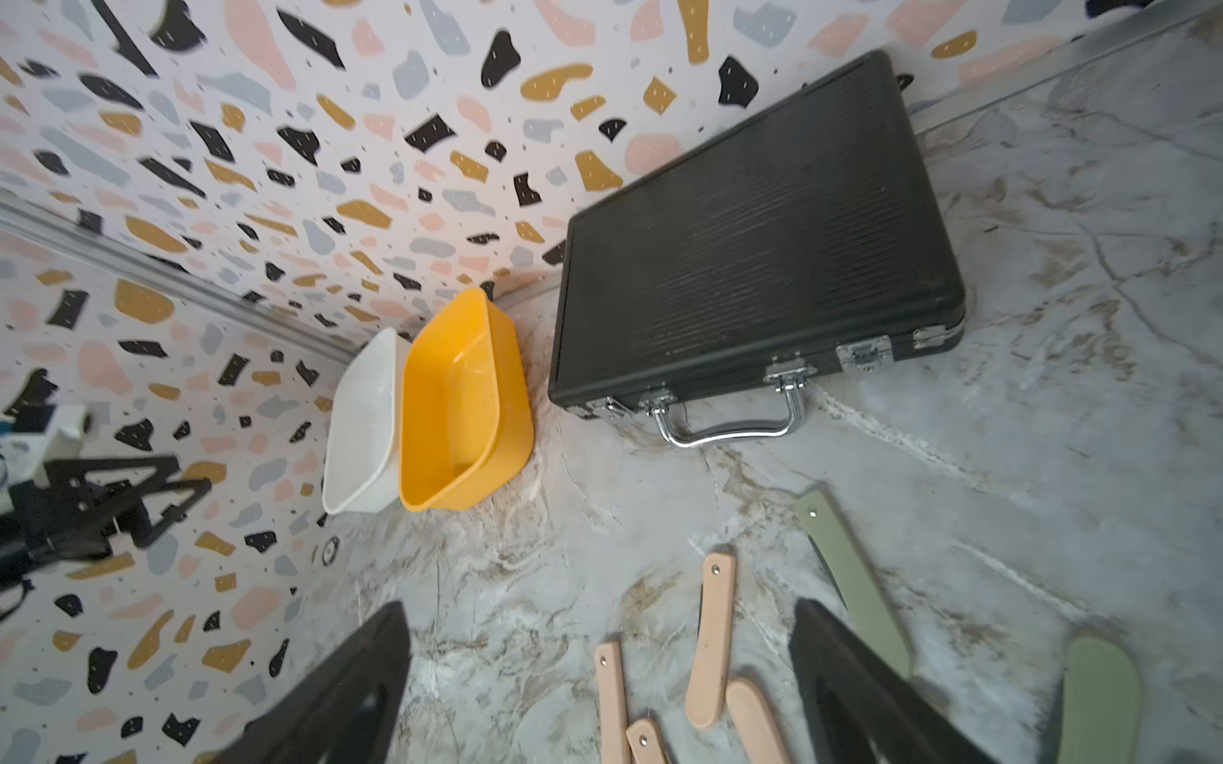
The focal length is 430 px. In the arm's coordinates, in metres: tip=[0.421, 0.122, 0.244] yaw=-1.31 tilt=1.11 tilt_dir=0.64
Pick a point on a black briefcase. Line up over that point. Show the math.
Black briefcase: pixel (766, 266)
Going straight down, the gripper lands at: (835, 640)
Gap right in the picture ≈ 0.022 m (measured in the arm's xy plane; from this camera angle, the point appears left of the landing spot)
Gap up in the picture ≈ 0.206 m
Picture right, in the arm's axes = (cos(yaw), sin(yaw)) = (cos(-1.31), sin(-1.31)) = (0.258, -0.966)
Picture up, in the arm's axes = (-sin(yaw), cos(yaw)) = (0.966, 0.258)
Move = gap right × picture right + gap up × picture up = 0.022 × (0.258, -0.966) + 0.206 × (0.966, 0.258) = (0.205, 0.032) m
Goal = tip + move = (0.421, 0.122) + (0.205, 0.032) = (0.626, 0.154) m
Length of the move = √(0.205² + 0.032²) = 0.207 m
Lined up before the move (within 0.02 m)? 0.207 ≥ 0.02, so no
